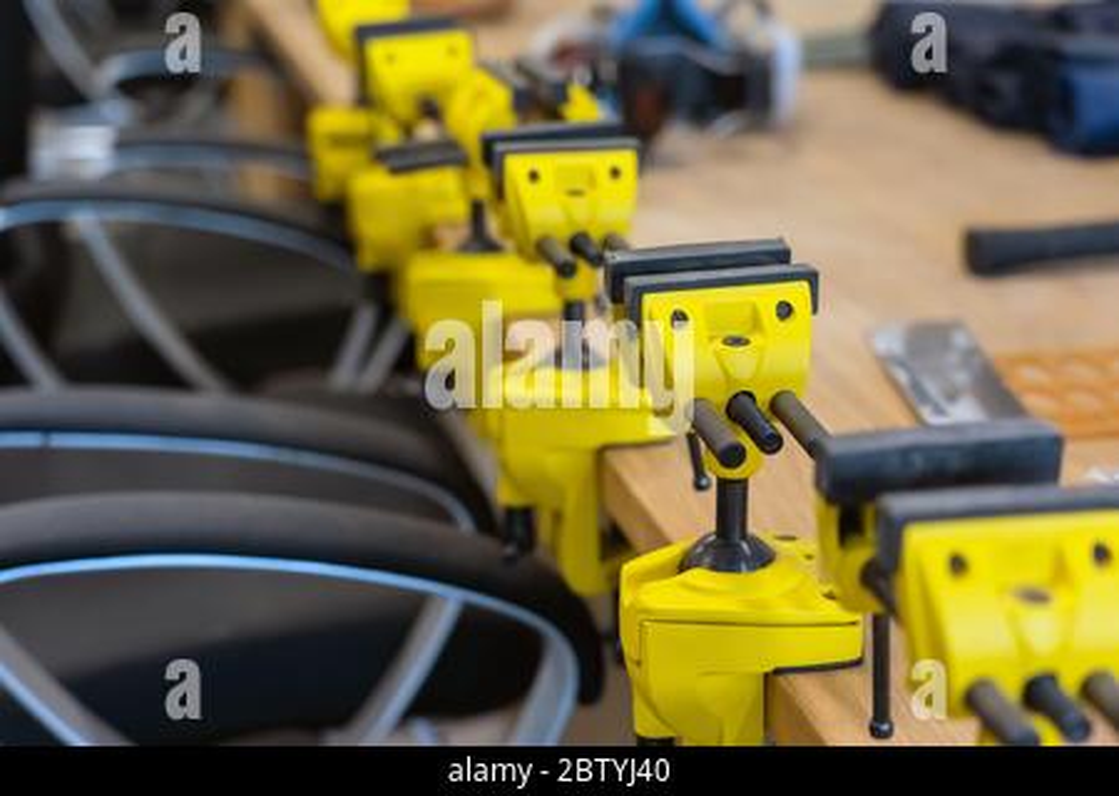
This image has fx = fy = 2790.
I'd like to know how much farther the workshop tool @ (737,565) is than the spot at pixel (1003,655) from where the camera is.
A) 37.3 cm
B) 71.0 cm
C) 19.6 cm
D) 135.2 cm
C)
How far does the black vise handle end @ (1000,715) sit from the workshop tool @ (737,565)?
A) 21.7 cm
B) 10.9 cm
A)
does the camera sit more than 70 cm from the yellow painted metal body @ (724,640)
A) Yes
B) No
A)
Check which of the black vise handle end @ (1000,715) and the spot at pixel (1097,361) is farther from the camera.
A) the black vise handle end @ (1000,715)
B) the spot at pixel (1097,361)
B)
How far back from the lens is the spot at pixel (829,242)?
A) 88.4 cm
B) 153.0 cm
B)
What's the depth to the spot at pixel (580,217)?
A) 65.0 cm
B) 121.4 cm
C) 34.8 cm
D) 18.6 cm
B)
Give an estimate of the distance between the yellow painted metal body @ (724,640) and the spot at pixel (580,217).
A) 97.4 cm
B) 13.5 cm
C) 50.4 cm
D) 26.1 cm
D)
